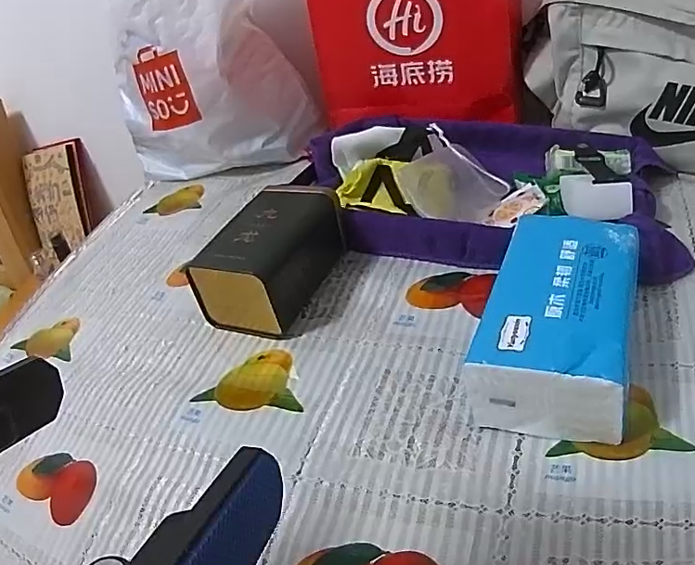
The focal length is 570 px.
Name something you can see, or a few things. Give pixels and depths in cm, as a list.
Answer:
- blue tissue pack [557,331]: 29.5 cm

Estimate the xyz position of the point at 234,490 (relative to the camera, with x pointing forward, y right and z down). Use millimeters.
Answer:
(100, -23, 38)

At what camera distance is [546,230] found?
1.230ft

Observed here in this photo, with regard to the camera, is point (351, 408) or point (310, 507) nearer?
point (310, 507)

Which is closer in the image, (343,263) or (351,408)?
(351,408)

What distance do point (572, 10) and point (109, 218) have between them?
0.597 m

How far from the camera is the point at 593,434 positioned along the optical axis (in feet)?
0.964

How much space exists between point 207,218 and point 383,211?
0.745 feet

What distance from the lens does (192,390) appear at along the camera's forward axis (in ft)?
1.349

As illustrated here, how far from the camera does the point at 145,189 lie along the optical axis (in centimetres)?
74.3

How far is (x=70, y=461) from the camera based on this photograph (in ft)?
1.245

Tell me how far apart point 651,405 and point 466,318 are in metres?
0.151

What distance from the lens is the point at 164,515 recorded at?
326 mm

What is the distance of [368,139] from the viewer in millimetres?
560

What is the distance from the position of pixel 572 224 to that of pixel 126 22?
53.9 cm

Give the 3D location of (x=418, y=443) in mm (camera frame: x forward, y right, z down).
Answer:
(327, 40, 95)

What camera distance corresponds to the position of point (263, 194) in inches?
19.53

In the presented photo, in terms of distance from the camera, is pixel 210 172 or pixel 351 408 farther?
pixel 210 172
